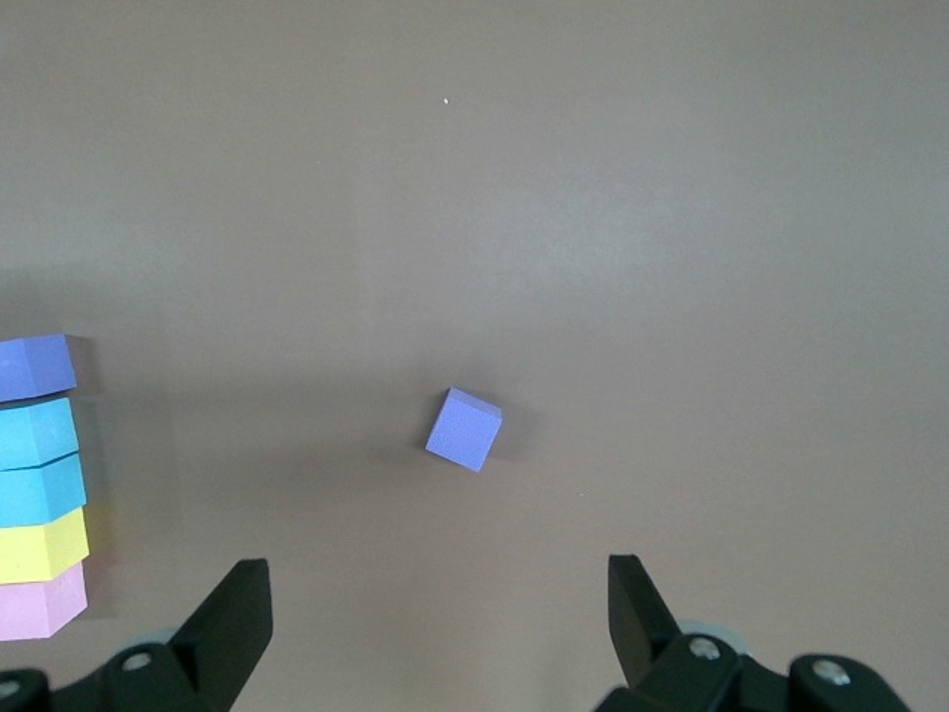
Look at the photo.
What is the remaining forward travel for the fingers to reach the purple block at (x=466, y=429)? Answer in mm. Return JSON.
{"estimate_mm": 413}
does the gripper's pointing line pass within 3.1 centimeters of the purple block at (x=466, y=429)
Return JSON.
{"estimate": false}
